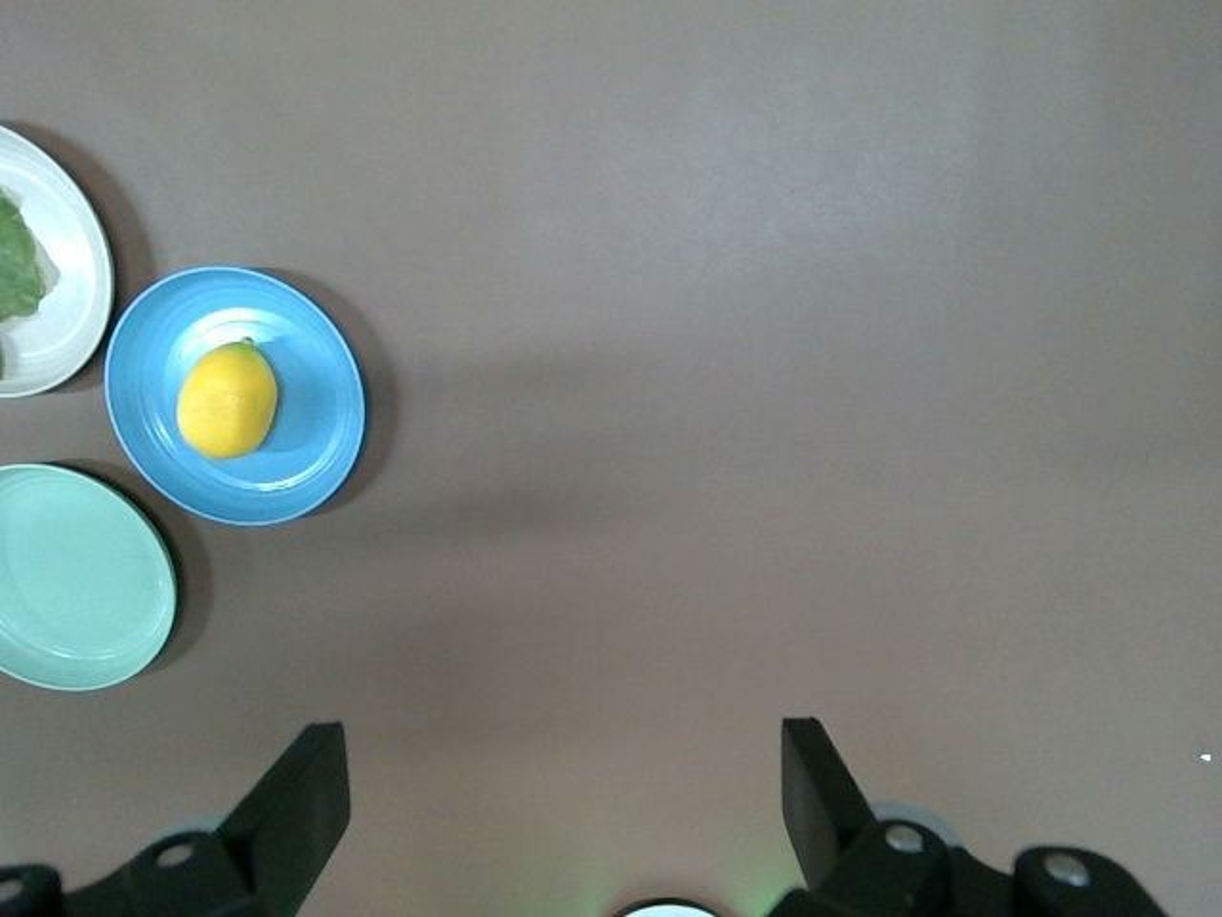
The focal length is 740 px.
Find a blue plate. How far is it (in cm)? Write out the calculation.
Position in the image: (197, 310)
Opposite edges: (105, 396), (363, 396)
Size in pixels = 363 - 105 = 258 px
Real size: about 20.0 cm
Distance = focal length * real size / size in pixels = 740 * 20.0 / 258 = 57.4 cm
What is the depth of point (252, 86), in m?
0.523
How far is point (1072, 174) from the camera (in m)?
0.518
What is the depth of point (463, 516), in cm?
59.7
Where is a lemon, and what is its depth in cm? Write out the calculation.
Position in the image: (226, 400)
Opposite edges: (210, 351), (243, 453)
Size in pixels = sqrt((243 - 210)^2 + (453 - 351)^2) = 107 px
Real size: about 7.6 cm
Distance = focal length * real size / size in pixels = 740 * 7.6 / 107 = 52.6 cm
